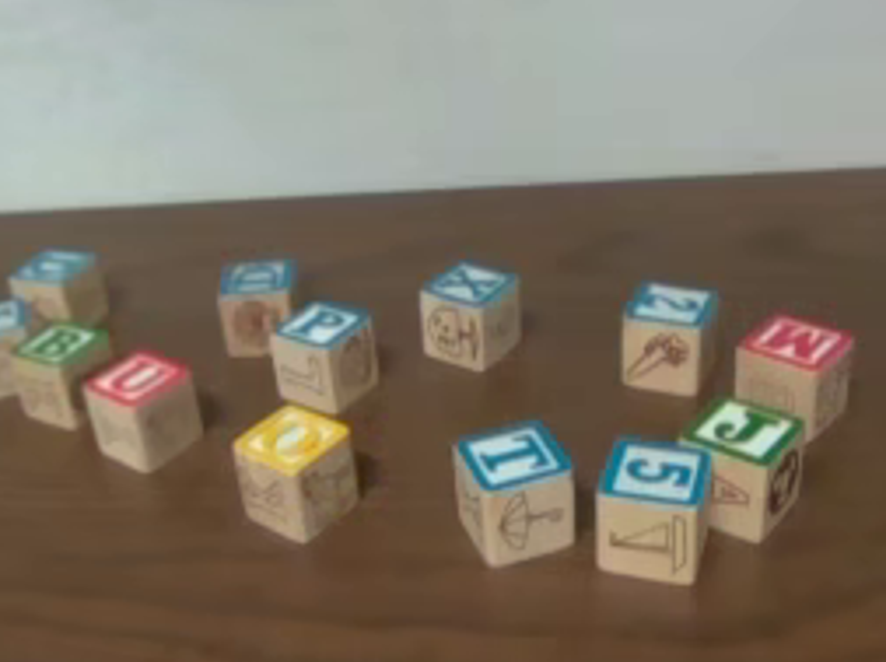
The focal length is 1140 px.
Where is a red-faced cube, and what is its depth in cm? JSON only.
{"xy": [796, 355], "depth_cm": 38.7}
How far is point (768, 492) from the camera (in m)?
0.344
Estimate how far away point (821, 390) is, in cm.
38.7
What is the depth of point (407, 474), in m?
0.403
